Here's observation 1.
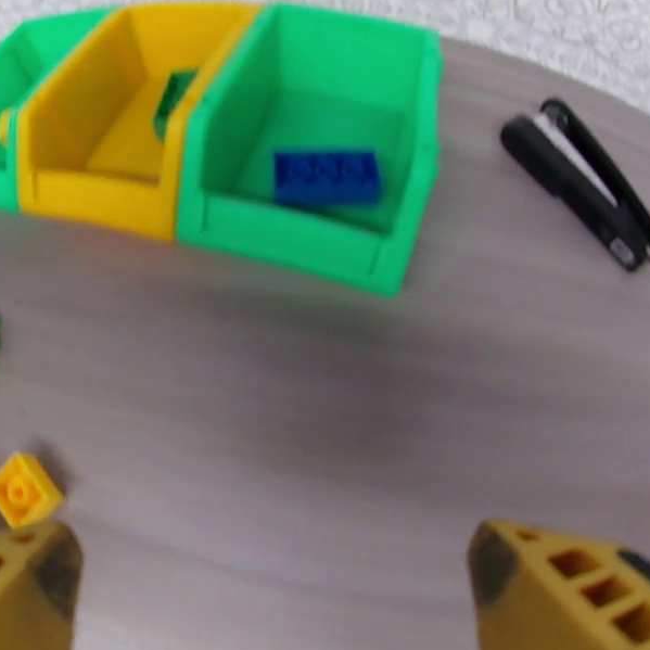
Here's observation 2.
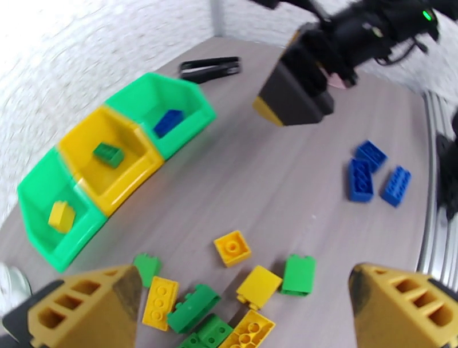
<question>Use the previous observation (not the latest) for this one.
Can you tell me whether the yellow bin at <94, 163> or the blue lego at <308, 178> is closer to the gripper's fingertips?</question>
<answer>The blue lego</answer>
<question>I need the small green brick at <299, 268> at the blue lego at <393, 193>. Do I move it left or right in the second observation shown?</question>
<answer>Right</answer>
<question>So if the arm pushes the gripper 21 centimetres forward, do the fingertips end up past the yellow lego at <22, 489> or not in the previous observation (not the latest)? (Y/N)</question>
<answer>Y</answer>
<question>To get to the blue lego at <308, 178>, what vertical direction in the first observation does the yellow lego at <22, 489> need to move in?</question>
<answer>Up</answer>
